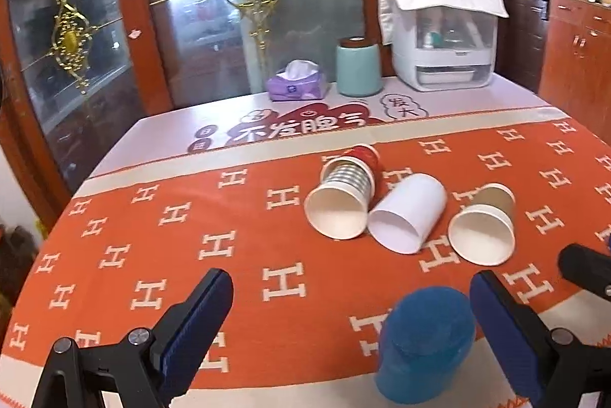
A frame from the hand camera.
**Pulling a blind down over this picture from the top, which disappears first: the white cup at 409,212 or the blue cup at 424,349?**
The white cup.

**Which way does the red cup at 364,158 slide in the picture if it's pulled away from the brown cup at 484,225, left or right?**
Left.

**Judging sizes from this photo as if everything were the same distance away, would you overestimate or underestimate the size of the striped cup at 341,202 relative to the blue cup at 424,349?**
Underestimate.

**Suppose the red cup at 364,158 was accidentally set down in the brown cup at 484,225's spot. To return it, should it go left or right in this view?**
Left.

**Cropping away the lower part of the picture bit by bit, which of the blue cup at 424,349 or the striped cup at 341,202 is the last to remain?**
The striped cup.

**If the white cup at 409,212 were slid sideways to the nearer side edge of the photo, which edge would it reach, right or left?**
Right.

